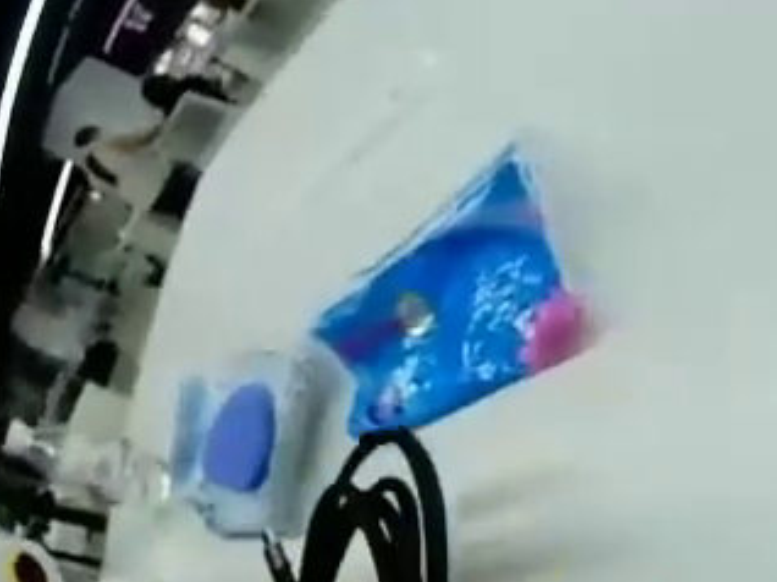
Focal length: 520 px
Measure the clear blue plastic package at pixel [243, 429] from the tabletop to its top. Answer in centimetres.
2.1 cm
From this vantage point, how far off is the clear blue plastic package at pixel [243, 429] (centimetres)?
34.0 cm
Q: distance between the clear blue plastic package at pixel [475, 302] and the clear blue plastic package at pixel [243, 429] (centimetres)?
20.5 cm
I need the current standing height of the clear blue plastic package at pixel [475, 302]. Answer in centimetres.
3.2 cm
